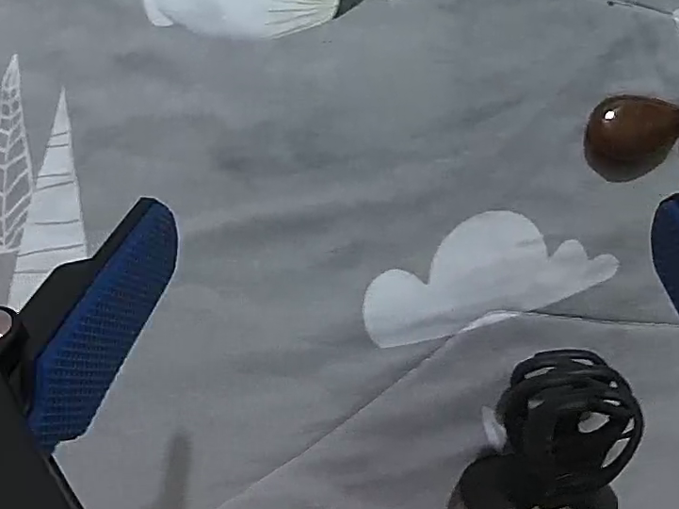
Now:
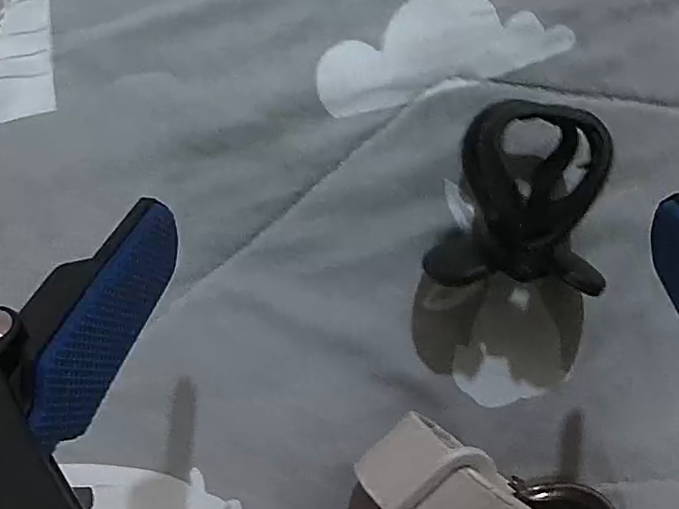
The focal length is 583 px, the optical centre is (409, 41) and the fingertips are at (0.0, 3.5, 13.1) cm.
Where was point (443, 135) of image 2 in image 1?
[484, 365]
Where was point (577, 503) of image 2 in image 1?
out of view
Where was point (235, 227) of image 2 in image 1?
[285, 443]
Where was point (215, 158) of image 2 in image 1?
[263, 380]
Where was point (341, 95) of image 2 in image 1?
[388, 327]
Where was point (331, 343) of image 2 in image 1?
out of view
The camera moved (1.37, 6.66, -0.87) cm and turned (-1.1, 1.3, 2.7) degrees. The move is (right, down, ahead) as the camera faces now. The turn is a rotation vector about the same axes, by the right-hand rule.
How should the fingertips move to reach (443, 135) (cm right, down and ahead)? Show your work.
Match in image 1: (484, 365)
Lens distortion: too large to triangulate
Depth: about 16.7 cm
Right of the camera = (x - centre x) * depth / focal length = (443 - 409) * 16.7 / 583 = 1.0 cm
Down from the camera = (y - centre y) * depth / focal length = (135 - 41) * 16.7 / 583 = 2.7 cm
Offset = (right, down, depth) - fingertips = (1.0, 2.7, 16.7) - (0.0, 3.5, 13.1) = (1.0, -0.8, 3.6) cm
Between the fingers? no
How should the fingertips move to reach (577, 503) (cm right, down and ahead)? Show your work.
Match in image 1: out of view, so can't triangulate
Depth: about 11.2 cm
Right of the camera: about 4.4 cm
Down from the camera: about 12.1 cm
Offset = (right, down, depth) - fingertips = (4.4, 12.1, 11.2) - (0.0, 3.5, 13.1) = (4.4, 8.6, -1.9) cm
Between the fingers? no
